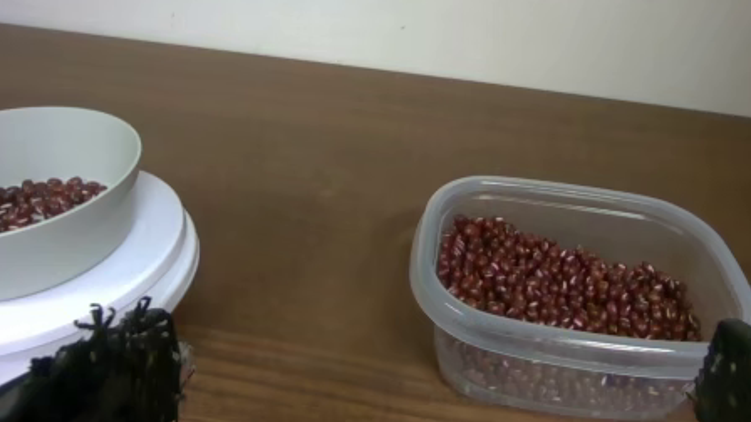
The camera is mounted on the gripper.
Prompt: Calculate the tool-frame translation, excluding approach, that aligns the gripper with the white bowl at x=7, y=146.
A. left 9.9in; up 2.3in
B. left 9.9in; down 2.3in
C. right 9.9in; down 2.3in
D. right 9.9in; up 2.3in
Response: B

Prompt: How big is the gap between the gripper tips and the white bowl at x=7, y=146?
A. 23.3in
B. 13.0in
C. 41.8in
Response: B

